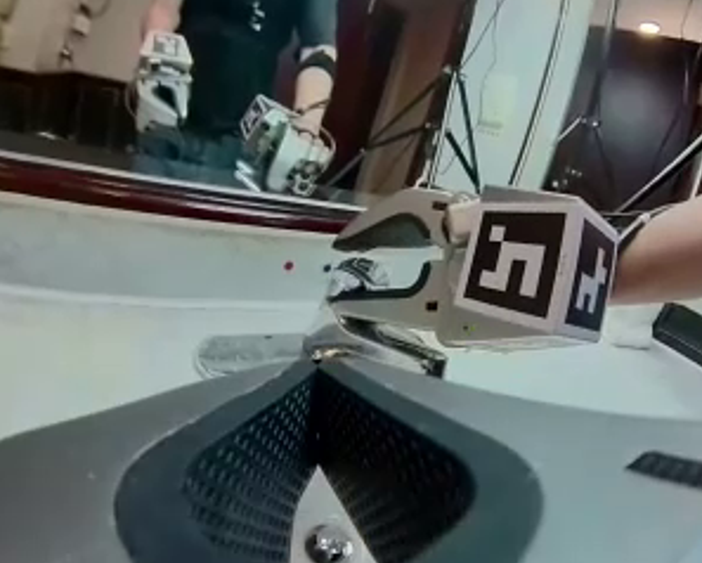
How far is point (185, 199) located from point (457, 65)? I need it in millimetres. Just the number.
721
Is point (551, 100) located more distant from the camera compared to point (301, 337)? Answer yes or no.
yes
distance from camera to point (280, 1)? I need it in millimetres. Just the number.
733
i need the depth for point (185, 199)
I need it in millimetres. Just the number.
311
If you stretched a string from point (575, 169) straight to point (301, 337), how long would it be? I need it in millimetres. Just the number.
834
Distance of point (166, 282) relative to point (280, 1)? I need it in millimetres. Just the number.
834
